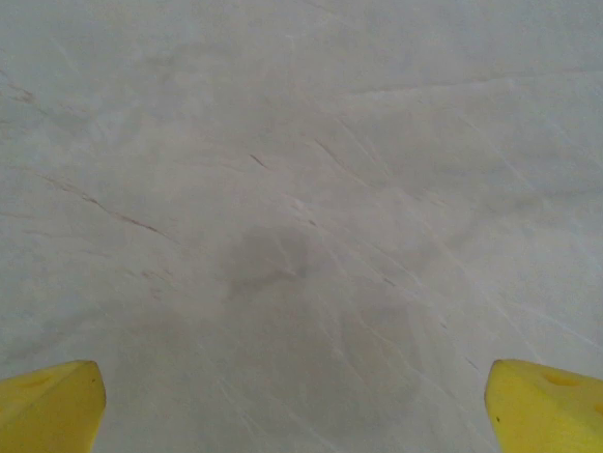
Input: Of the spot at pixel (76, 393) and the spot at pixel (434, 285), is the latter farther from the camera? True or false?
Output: true
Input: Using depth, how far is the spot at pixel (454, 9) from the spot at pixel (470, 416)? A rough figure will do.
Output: 14 centimetres
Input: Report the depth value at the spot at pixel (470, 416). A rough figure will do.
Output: 13 centimetres
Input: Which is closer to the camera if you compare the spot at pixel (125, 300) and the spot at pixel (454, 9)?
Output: the spot at pixel (125, 300)
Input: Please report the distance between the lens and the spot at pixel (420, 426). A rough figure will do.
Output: 13 centimetres
